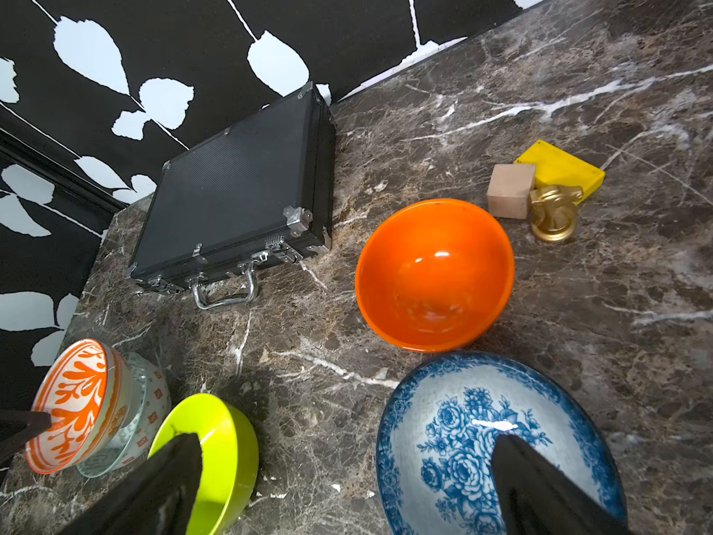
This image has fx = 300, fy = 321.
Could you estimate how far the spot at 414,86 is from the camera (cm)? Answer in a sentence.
The distance from the camera to the spot at 414,86 is 39.3 centimetres.
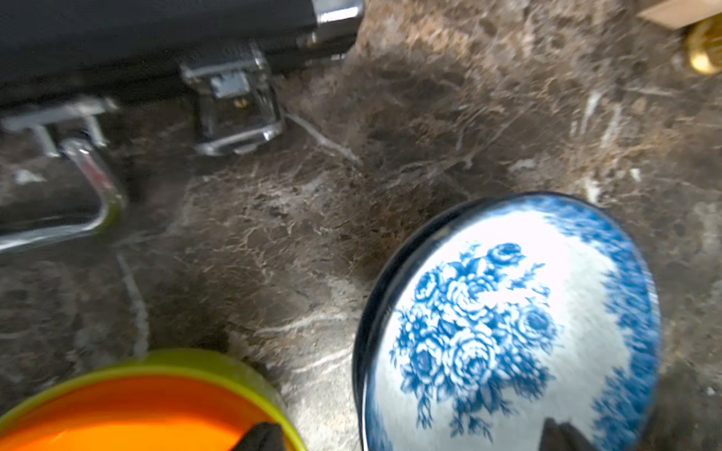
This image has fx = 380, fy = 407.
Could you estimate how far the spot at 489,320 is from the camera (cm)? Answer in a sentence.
The distance from the camera to the spot at 489,320 is 15.9 centimetres.
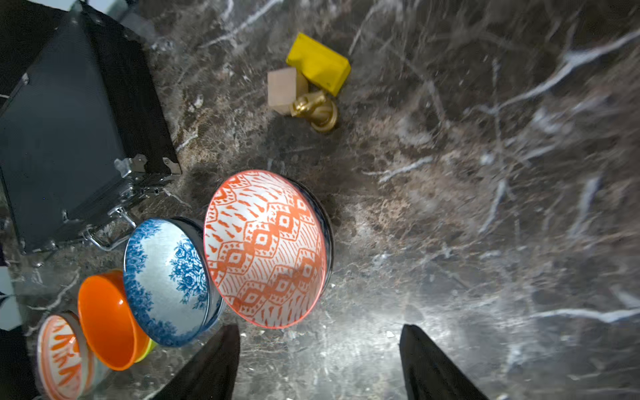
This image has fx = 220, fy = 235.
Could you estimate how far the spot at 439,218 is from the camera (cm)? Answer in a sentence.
The distance from the camera to the spot at 439,218 is 19.7 centimetres.
